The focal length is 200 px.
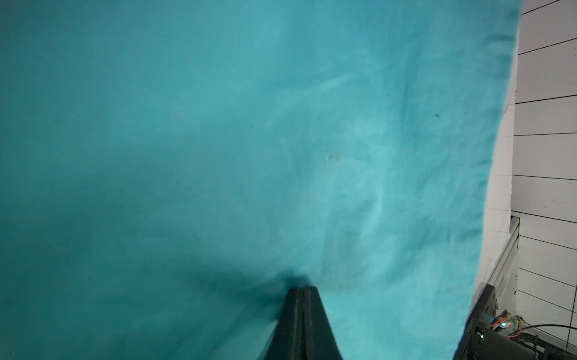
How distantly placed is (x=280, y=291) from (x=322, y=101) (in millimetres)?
79

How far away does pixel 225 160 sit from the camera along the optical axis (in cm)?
6.7

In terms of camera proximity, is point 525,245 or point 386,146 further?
point 525,245

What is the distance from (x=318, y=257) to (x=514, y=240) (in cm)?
58.9

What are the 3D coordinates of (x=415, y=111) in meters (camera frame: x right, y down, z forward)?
(0.056, -0.029, 0.093)

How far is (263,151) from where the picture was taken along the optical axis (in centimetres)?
7.1

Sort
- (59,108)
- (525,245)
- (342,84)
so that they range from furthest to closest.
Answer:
(525,245) → (342,84) → (59,108)

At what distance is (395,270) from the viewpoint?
10.6cm

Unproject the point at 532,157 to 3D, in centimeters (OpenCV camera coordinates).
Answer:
(46.7, -4.0, 39.4)

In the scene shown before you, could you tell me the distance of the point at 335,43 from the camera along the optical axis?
75 mm

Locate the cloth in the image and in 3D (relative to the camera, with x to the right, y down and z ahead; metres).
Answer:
(280, 141), at (-0.005, -0.013, 0.073)

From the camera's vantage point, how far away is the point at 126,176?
59mm

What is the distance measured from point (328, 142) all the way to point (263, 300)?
2.76 inches

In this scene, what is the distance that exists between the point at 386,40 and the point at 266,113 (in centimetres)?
6.0

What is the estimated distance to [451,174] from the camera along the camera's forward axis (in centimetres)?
10.5

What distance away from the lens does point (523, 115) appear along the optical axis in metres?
0.381

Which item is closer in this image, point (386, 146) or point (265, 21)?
point (265, 21)

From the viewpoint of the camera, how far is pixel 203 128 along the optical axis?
6.3 centimetres
